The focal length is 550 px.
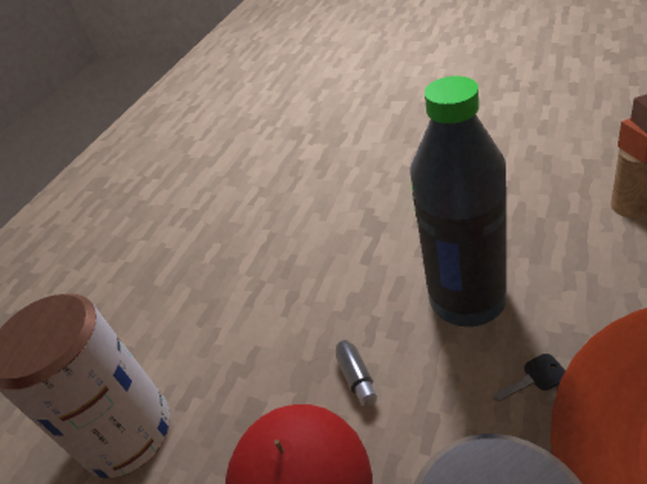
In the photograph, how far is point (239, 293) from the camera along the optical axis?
0.486m

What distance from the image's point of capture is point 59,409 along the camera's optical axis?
12.86 inches

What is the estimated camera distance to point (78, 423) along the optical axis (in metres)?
0.339

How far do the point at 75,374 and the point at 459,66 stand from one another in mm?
559

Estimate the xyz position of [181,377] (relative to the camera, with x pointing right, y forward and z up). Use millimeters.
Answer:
(-109, 437, -104)

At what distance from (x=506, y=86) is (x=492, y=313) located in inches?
13.01

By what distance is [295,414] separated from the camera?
31.5cm

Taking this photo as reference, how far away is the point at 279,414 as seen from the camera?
31.8 cm

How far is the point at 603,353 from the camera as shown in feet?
1.164

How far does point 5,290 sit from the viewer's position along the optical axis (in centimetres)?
55.9

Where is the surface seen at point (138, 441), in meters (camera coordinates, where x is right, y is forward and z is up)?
(-0.121, 0.377, -0.130)

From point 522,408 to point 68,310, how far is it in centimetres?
28.9

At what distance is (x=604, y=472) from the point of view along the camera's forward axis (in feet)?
1.032

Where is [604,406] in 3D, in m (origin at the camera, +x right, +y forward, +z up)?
(0.169, 0.338, -0.098)

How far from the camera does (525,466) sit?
0.231 meters
